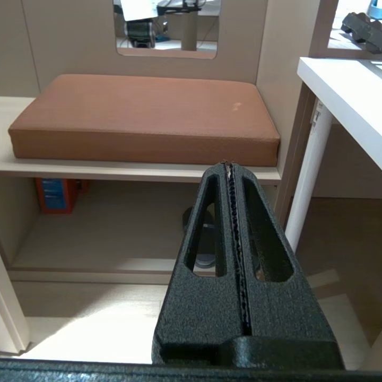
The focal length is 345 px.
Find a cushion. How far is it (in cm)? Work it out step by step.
Position in the image: (145, 120)
Edges: (19, 115), (273, 123)
Span in pixels = √((273 - 19)² + (123 - 115)²) = 254 px
Physical span ≈ 69.3 cm
Depth = focal length × physical span / span in pixels = 345 × 69.3 / 254 = 94.1 cm
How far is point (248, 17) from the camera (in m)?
1.131
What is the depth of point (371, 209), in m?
1.476
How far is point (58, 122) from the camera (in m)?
0.892
